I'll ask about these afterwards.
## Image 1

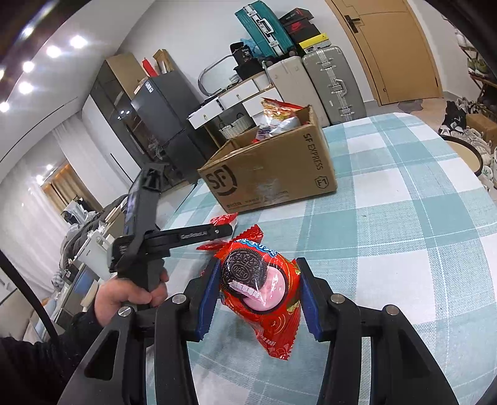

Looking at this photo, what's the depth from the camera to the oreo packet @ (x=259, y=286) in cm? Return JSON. {"answer_cm": 10.0}
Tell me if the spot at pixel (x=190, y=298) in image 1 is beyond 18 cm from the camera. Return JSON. {"answer": false}
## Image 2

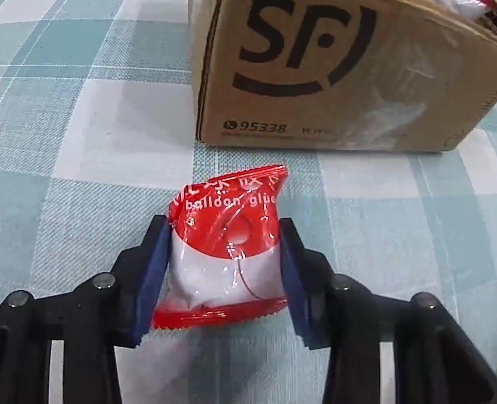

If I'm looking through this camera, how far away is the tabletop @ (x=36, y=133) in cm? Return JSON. {"answer_cm": 16.9}
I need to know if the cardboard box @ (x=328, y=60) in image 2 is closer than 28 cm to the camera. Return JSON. {"answer": true}
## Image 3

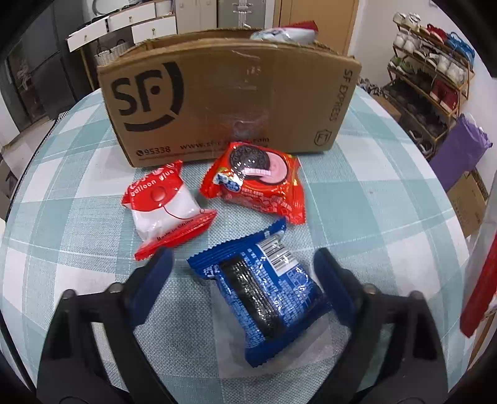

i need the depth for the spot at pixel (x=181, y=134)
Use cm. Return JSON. {"answer_cm": 16.3}
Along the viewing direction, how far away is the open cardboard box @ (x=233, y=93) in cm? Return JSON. {"answer_cm": 14.0}
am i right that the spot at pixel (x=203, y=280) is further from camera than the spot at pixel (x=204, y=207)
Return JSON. {"answer": false}
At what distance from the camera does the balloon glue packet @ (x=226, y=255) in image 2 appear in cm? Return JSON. {"answer_cm": 11.7}
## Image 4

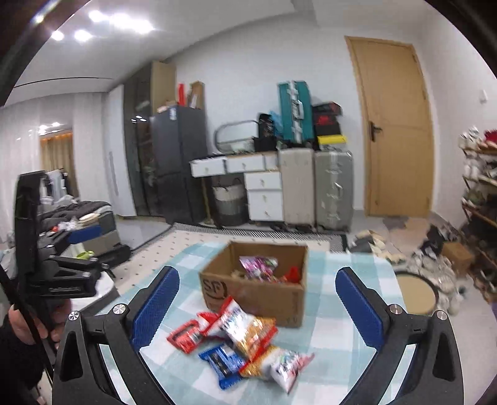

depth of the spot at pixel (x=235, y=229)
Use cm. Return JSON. {"answer_cm": 237.9}
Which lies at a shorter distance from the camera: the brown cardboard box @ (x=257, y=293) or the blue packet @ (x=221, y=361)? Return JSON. {"answer": "blue packet"}
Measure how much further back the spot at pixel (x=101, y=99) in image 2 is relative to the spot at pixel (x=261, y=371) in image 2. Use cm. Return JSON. {"answer_cm": 4.7}
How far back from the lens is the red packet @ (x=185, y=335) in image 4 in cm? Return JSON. {"answer_cm": 31.8}
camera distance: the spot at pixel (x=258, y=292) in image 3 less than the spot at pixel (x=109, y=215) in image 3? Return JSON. {"answer": true}
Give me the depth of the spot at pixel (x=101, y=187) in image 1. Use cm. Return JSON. {"answer_cm": 309.6}
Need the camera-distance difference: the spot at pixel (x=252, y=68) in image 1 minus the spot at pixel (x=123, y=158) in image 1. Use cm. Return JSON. {"answer_cm": -150.8}
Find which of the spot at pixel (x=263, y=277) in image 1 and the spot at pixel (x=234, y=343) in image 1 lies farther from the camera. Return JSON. {"answer": "spot at pixel (x=234, y=343) in image 1"}
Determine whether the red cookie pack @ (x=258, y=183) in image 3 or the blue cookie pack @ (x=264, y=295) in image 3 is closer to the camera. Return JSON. {"answer": "blue cookie pack"}
